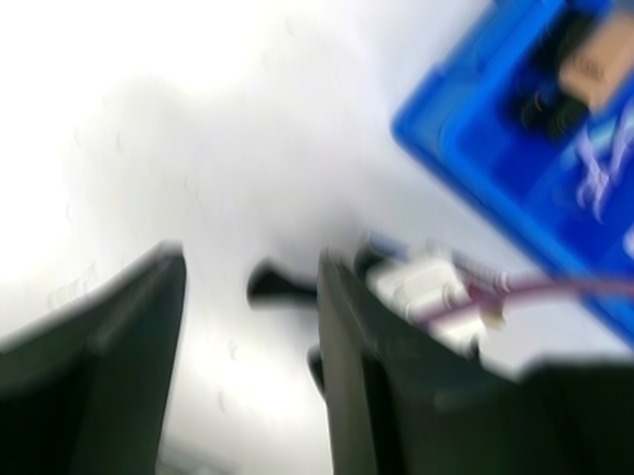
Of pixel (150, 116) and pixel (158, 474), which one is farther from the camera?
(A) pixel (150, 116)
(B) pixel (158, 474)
(B)
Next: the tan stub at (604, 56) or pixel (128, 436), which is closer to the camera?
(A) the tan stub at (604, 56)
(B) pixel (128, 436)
(B)
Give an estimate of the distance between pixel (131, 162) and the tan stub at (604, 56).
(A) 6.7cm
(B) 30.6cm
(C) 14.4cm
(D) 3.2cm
(B)
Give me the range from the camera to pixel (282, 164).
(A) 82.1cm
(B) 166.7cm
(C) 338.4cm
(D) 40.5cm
(D)
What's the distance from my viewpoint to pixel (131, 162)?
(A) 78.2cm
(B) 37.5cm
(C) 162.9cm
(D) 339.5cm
(B)
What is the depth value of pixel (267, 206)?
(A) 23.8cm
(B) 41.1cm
(B)
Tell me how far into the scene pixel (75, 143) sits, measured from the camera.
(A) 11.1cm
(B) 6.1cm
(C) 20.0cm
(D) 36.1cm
(D)
